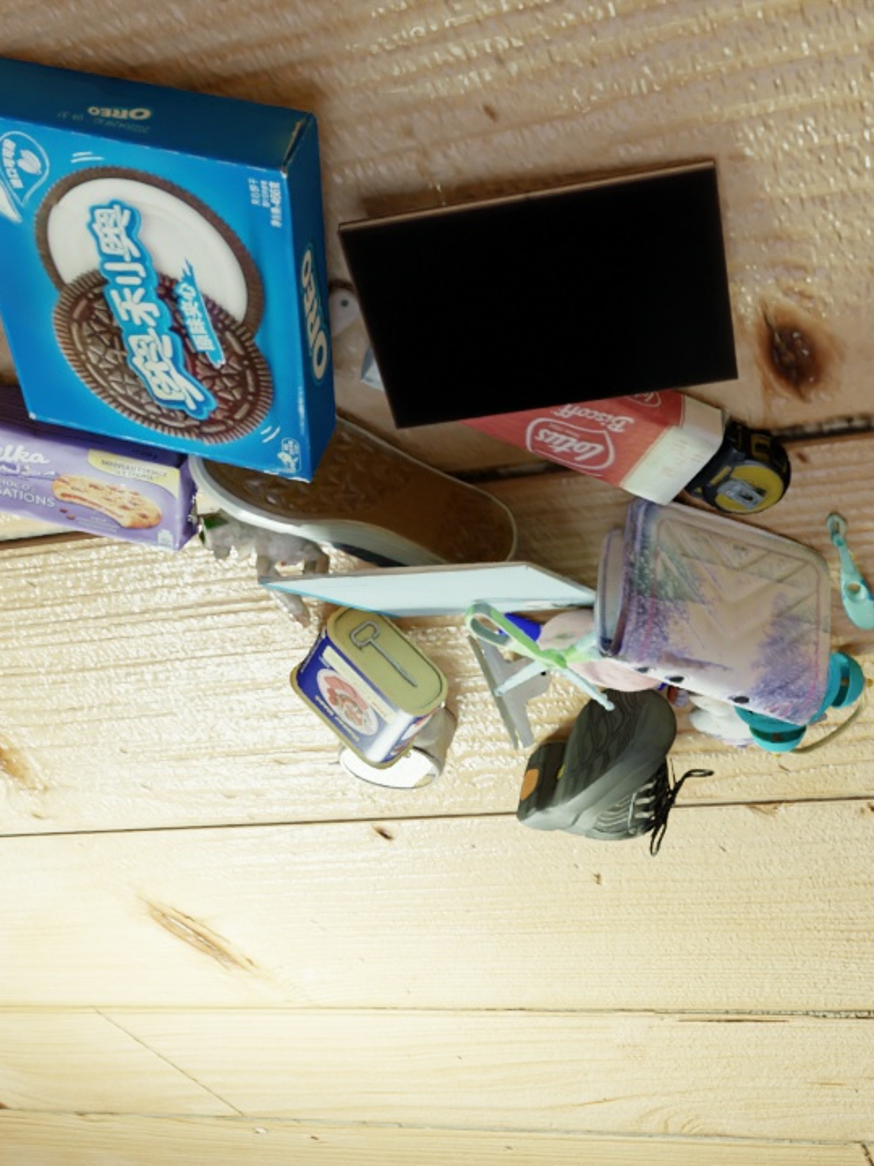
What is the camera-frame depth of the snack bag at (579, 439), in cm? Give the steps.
Edges: (459, 420), (667, 503)
True size parallel to the image plane ≈ 14.1 cm
Size in pixels = √((667 − 459)² + (503 − 420)²) = 224 px
Focal length ≈ 1490 px
Depth = focal length × true size ÷ size in pixels = 1490 × 14.1 ÷ 224 = 93.8 cm
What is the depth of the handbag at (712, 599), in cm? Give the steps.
Edges: (598, 571), (831, 645)
True size parallel to the image plane ≈ 16.8 cm
Size in pixels = √((831 − 598)² + (645 − 571)²) = 244 px
Depth = focal length × true size ÷ size in pixels = 1490 × 16.8 ÷ 244 = 102.6 cm
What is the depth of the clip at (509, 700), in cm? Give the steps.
Edges: (471, 635), (518, 751)
True size parallel to the image plane ≈ 10.0 cm
Size in pixels = √((518 − 471)² + (751 − 635)²) = 125 px
Depth = focal length × true size ÷ size in pixels = 1490 × 10.0 ÷ 125 = 119.2 cm
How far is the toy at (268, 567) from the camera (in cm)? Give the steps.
Edges: (200, 524), (311, 613)
True size parallel to the image plane ≈ 10.1 cm
Size in pixels = √((311 − 200)² + (613 − 524)²) = 142 px
Depth = focal length × true size ÷ size in pixels = 1490 × 10.1 ÷ 142 = 106.0 cm
